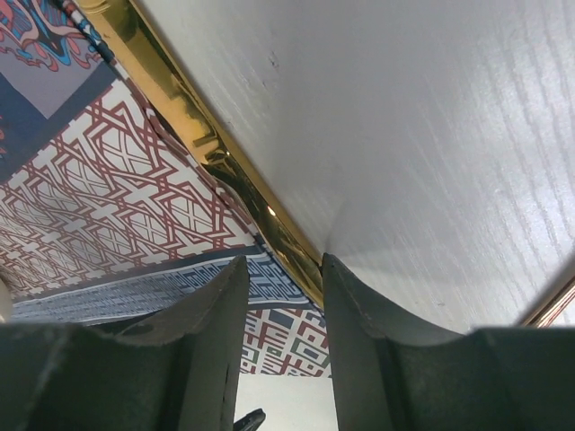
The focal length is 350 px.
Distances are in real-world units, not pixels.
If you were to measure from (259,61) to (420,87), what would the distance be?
47 mm

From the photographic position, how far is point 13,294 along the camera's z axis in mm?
342

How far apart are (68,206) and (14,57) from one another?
0.274ft

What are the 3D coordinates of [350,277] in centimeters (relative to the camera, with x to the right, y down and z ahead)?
(2.0, 1.9, 11.4)

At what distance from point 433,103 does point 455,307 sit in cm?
9.3

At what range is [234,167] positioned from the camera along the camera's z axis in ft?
0.432

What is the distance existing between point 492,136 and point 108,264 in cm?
22.6

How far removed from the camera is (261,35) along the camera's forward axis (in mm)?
98

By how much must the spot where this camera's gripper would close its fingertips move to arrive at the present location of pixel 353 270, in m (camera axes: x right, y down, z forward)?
(0.030, 0.005, 0.004)

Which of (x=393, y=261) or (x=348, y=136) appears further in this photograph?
(x=393, y=261)

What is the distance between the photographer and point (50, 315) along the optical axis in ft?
1.147

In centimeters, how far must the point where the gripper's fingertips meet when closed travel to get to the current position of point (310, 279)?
2.2

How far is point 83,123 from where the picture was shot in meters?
0.142

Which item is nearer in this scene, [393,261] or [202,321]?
[202,321]

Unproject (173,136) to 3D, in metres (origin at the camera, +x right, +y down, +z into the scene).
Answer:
(-0.043, -0.031, 0.130)

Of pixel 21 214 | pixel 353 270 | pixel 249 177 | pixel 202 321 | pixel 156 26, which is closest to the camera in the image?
pixel 202 321

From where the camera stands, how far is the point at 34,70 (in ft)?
0.437

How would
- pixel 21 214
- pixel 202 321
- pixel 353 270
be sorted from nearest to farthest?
1. pixel 202 321
2. pixel 353 270
3. pixel 21 214

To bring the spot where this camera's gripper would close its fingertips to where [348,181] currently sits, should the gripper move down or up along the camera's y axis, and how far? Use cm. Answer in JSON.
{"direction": "up", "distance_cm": 3.1}

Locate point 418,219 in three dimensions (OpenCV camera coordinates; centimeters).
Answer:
(4.6, 0.0, 12.4)

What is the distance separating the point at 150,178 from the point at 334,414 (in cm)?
24.6

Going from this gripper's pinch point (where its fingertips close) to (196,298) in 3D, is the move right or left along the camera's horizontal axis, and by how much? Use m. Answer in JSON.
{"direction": "left", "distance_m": 0.024}

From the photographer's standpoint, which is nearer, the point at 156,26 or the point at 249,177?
the point at 156,26

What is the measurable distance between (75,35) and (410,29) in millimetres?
104

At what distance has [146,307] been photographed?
10.15 inches

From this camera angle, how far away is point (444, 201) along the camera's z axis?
116mm

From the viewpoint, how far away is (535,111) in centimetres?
8.9
